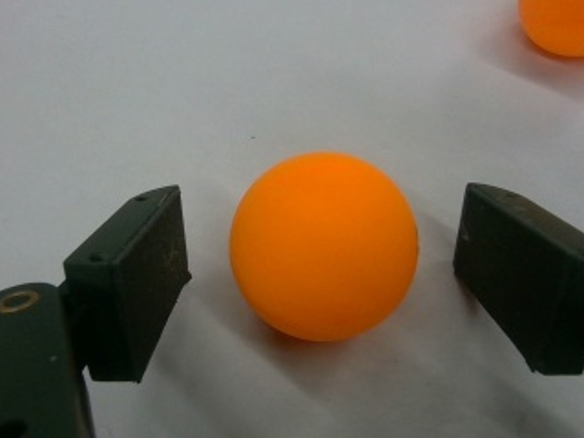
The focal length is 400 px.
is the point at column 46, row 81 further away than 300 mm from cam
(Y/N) N.
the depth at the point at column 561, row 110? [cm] Close to 11.7 cm.
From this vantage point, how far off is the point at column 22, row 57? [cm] Close to 15.2 cm.
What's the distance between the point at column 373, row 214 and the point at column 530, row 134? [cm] That's roughly 7.0 cm.
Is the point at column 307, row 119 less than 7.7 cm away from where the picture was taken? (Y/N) N.
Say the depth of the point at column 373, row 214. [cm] The depth is 7.6 cm.
